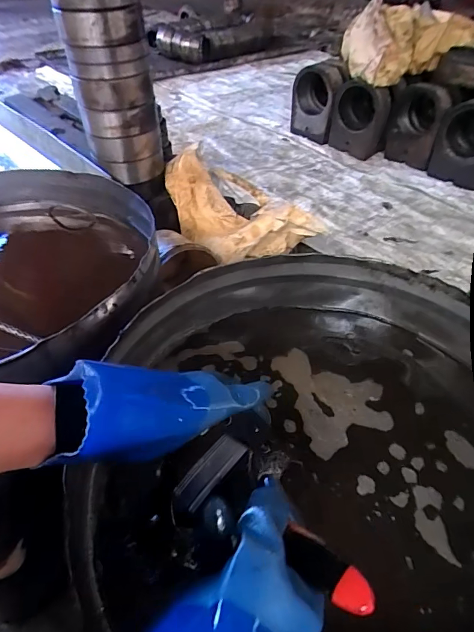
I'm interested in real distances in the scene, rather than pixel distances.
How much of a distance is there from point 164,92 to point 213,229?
105.6 cm

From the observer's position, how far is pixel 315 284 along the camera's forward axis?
0.622m

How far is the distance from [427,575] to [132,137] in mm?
953

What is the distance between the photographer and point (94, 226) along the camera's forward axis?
828 mm

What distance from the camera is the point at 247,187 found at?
1.148 metres

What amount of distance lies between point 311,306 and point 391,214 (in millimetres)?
759

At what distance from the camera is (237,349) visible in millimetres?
589

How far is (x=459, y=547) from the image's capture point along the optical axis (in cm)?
42.7

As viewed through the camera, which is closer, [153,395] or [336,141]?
[153,395]

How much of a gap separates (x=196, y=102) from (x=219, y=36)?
1.245 ft

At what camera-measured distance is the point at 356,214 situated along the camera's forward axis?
126.8cm

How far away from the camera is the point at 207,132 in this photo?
5.044ft

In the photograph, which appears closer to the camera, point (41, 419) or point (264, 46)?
point (41, 419)

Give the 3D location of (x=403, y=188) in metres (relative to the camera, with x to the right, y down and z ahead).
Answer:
(0.533, -0.406, 1.319)

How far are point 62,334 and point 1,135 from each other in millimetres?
1246

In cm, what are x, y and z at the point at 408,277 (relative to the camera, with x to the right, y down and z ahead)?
(23.9, -5.4, 57.6)

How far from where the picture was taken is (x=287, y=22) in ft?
7.663

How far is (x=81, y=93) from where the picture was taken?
904mm

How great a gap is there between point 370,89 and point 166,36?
3.498 feet

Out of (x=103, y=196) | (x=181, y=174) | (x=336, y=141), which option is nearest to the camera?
(x=103, y=196)

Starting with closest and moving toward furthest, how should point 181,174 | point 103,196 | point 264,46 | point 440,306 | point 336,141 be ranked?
point 440,306, point 103,196, point 181,174, point 336,141, point 264,46

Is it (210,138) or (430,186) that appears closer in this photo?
(430,186)

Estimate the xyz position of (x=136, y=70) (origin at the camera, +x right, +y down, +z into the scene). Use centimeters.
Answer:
(-20.3, -49.8, 83.9)
